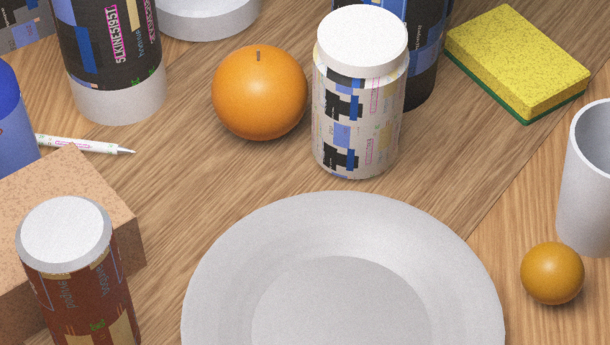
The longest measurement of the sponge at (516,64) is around 106 mm.
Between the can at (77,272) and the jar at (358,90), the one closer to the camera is the can.
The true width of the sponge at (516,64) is 70 mm.
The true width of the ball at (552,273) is 41 mm.
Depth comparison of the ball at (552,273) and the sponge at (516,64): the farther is the sponge.
